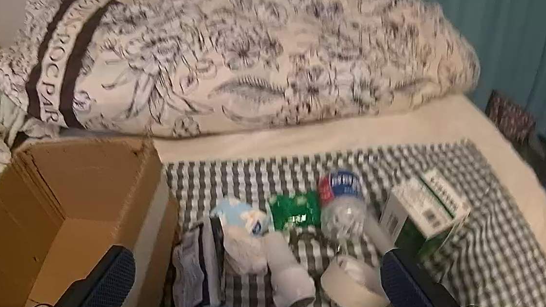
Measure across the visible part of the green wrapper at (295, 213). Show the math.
True size ~ 4.7 cm
Edges: (292, 194), (297, 227)
Apparent size = sqrt((297 - 292)**2 + (227 - 194)**2) = 33 px
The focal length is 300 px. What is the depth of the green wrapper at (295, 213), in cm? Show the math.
Depth = focal length * true size / apparent size = 300 * 4.7 / 33 = 42.7 cm
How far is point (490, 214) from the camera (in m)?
0.353
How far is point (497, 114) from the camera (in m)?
1.417
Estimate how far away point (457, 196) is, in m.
0.299
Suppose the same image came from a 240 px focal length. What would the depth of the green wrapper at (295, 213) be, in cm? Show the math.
Depth = focal length * true size / apparent size = 240 * 4.7 / 33 = 34.2 cm
